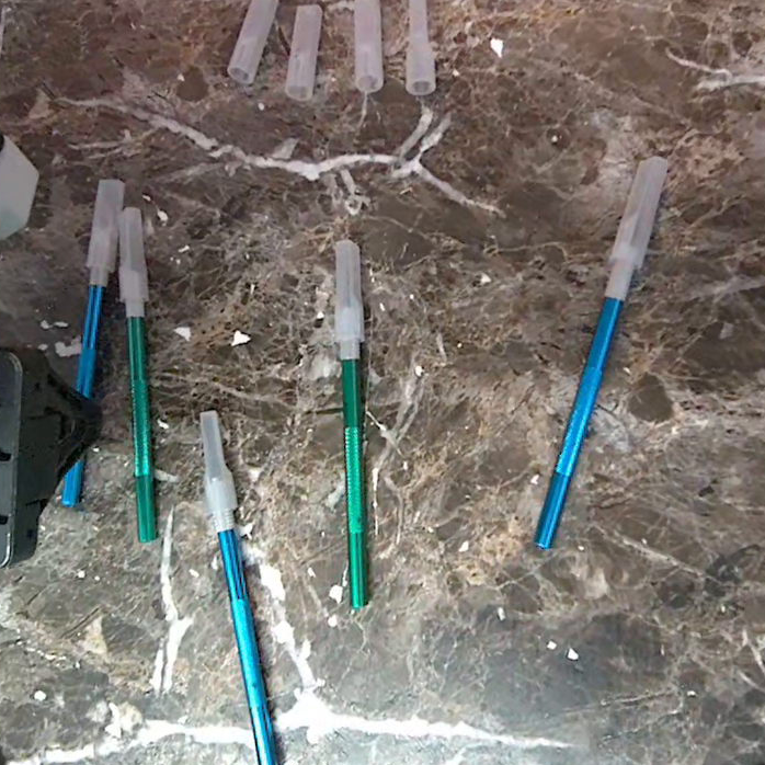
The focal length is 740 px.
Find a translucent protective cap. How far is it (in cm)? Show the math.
Location: (631, 247)
Endpoints: (614, 297), (660, 156)
Apparent span = √((660 − 614)² + (297 − 156)²) = 148 px
Real span ≈ 5.4 cm
Depth = focal length × real span / apparent span = 740 × 5.4 / 148 = 27.0 cm
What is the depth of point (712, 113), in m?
0.294
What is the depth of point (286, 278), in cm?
33.0
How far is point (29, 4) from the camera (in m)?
0.388
